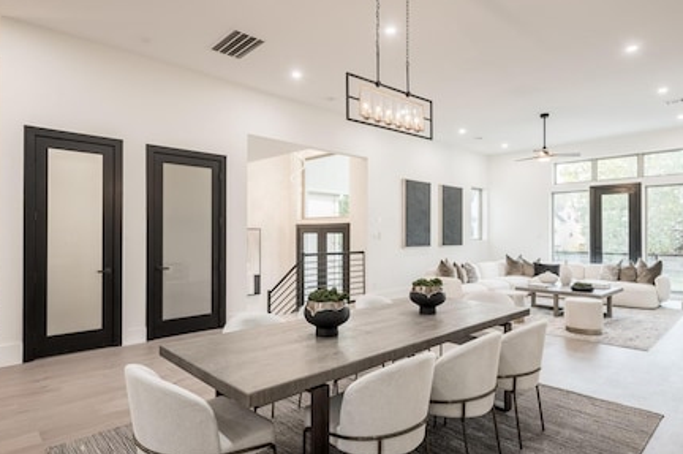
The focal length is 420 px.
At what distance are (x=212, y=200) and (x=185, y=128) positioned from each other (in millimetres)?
954

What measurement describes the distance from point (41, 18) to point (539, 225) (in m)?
10.1

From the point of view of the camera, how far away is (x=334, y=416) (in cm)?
202

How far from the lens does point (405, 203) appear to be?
28.1ft

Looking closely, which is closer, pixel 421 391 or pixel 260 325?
pixel 421 391

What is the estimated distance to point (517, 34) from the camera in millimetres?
4555

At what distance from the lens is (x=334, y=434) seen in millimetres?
1855

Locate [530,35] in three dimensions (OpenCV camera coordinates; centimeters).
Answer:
(199, -202, 460)

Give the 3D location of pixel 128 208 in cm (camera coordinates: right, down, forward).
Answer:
(-246, -21, 483)

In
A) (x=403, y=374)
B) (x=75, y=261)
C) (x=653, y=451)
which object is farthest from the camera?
(x=75, y=261)

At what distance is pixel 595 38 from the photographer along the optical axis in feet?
15.4

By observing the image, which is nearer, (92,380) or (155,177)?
(92,380)

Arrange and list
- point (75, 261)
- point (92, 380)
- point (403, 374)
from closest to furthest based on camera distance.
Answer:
1. point (403, 374)
2. point (92, 380)
3. point (75, 261)

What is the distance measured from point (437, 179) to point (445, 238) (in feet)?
4.33

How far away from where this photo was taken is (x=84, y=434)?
2.71 meters

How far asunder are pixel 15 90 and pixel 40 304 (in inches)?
83.8

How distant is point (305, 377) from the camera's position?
1.72 meters

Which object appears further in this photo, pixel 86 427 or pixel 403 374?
pixel 86 427

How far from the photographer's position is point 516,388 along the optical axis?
8.40 feet

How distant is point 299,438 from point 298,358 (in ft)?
3.41

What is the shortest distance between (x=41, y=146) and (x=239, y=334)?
3347mm

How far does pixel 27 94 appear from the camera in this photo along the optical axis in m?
4.19

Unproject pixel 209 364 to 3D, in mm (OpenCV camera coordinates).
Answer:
(-612, 638, 1918)
